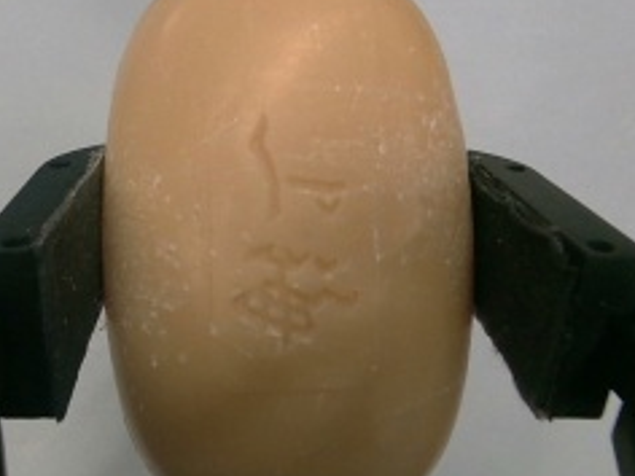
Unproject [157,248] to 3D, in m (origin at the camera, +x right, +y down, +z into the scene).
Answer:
(-0.023, 0.002, 0.082)

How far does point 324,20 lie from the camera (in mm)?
87

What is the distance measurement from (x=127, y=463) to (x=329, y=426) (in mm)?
110

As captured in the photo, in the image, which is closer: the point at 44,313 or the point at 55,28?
the point at 44,313

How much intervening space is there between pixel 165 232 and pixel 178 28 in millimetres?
33

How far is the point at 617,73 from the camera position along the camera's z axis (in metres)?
0.214

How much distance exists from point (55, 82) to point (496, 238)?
15.0cm

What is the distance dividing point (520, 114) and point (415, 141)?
132 mm

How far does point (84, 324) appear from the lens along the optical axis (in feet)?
0.280

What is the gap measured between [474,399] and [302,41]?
0.142 meters

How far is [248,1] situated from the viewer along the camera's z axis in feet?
0.287

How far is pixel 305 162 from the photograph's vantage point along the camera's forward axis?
81 millimetres

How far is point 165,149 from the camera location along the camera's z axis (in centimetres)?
8.3

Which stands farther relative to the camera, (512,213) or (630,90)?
(630,90)

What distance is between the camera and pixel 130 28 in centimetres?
18.6

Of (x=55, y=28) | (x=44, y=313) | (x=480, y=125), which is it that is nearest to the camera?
(x=44, y=313)

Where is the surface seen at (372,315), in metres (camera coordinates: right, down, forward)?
(0.007, 0.011, 0.084)

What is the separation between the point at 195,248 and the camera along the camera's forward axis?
80 millimetres

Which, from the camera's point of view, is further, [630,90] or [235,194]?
[630,90]

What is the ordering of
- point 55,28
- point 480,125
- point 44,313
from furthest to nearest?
point 480,125 > point 55,28 > point 44,313

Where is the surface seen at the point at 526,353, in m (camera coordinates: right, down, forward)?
(0.029, 0.016, 0.089)

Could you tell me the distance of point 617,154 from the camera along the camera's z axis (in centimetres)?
21.0
